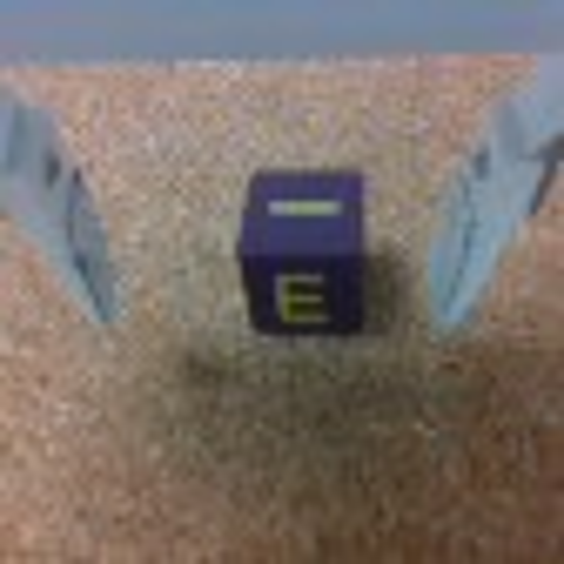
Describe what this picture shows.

A dark purple cube with yellow markings, including a letter E, sits on a speckled tan surface between two grey gripper fingers.

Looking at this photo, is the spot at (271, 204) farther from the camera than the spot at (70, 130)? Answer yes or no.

No

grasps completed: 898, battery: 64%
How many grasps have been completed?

898 grasps

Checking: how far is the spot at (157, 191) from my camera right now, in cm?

27.0

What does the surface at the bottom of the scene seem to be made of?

It seems to be made of cork.

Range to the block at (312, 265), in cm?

19.4

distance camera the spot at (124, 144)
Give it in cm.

29.1

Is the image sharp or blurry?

Blurry and low-resolution

